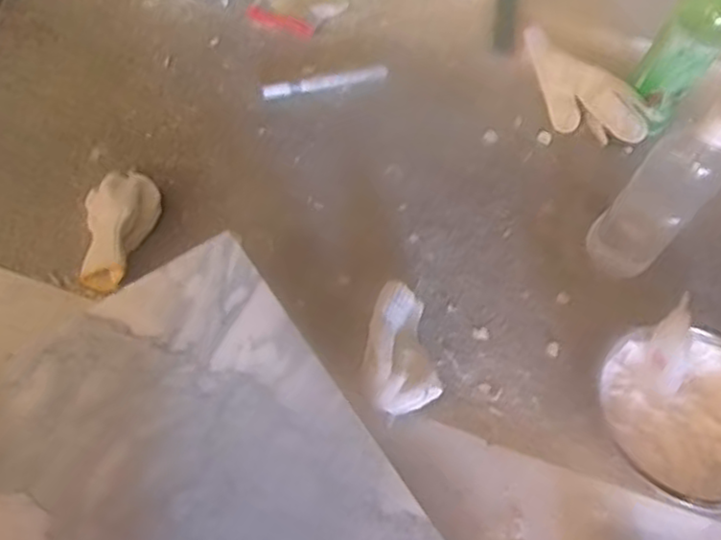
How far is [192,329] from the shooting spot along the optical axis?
568 mm

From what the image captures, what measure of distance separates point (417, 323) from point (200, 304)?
0.643 ft

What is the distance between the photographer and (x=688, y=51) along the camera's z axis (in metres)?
0.696

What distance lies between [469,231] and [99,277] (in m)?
0.353

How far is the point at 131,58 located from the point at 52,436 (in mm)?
429

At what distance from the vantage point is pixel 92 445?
1.724 ft

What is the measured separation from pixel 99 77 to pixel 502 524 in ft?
1.937

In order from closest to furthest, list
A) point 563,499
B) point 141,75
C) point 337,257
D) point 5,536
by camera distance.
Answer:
1. point 5,536
2. point 563,499
3. point 337,257
4. point 141,75

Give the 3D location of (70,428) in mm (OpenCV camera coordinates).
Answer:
(-218, 119, 528)

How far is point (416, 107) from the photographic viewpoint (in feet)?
2.562

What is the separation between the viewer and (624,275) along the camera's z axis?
712mm

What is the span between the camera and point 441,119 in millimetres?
779

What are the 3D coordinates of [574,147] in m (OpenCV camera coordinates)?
(0.227, -0.130, 0.773)

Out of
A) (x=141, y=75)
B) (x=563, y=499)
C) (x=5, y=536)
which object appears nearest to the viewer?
(x=5, y=536)

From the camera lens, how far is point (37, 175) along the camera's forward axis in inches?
26.71

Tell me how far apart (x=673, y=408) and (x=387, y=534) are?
274 millimetres

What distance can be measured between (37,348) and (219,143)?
28.5 cm

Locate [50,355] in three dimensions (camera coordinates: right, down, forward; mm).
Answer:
(-242, 67, 548)

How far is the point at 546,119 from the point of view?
0.792m

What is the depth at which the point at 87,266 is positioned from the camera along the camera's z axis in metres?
0.613

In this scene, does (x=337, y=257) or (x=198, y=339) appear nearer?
(x=198, y=339)

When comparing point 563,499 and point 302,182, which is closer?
point 563,499

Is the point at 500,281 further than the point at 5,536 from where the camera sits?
Yes
